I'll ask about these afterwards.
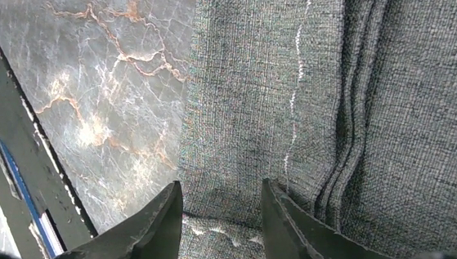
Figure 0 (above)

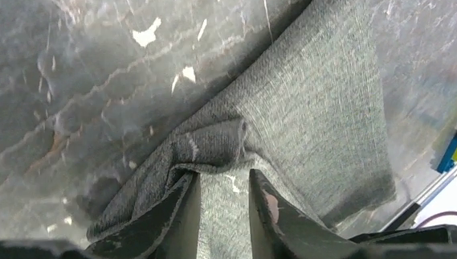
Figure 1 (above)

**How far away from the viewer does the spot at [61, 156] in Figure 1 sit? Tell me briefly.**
11.6 centimeters from the camera.

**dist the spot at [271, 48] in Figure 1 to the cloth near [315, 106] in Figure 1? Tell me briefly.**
4.9 centimeters

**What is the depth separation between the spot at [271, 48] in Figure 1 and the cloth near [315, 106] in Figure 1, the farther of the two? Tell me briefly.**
Approximately 3.4 centimeters.

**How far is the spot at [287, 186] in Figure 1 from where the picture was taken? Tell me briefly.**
About 21.8 centimeters.

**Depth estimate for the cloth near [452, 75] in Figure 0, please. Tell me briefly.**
10.9 centimeters, roughly.

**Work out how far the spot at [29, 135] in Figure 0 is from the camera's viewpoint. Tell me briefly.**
Maybe 30.1 centimeters.

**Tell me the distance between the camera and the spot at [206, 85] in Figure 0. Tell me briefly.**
16.4 centimeters from the camera.

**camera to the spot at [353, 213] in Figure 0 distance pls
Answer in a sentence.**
I'd estimate 12.8 centimeters.

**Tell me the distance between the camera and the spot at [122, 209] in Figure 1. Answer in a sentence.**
I'd estimate 13.8 centimeters.

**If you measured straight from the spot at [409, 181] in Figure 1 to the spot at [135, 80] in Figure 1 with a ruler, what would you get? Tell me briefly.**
Roughly 44.5 centimeters in a straight line.

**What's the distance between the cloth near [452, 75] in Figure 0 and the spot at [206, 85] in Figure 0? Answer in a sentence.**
That's roughly 9.6 centimeters.

